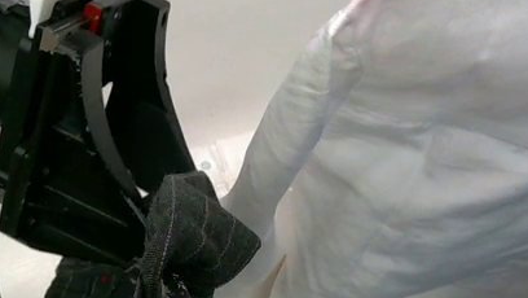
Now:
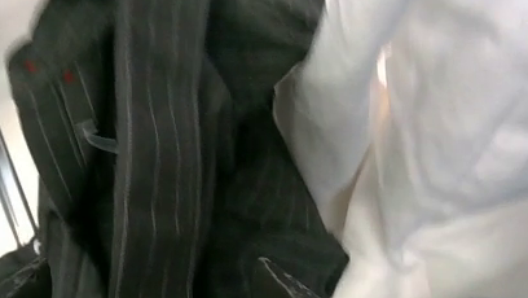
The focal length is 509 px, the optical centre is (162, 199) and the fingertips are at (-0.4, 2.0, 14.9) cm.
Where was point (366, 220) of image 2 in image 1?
out of view
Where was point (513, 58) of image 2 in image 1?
[368, 210]
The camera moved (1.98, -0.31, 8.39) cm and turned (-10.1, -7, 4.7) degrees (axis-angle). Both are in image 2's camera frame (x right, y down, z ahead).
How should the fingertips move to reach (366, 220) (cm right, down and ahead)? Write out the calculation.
Same point in image 1: out of view, so can't triangulate
Depth ≈ 34.8 cm
Right of the camera = (x - centre x) × depth / focal length = (366 - 162) × 34.8 / 509 = 13.9 cm
Down from the camera = (y - centre y) × depth / focal length = (220 - 199) × 34.8 / 509 = 1.4 cm
Offset = (right, down, depth) - fingertips = (13.9, 1.4, 34.8) - (-0.4, 2.0, 14.9) = (14.3, -0.6, 19.9) cm
Is that point where the fingertips would close? no
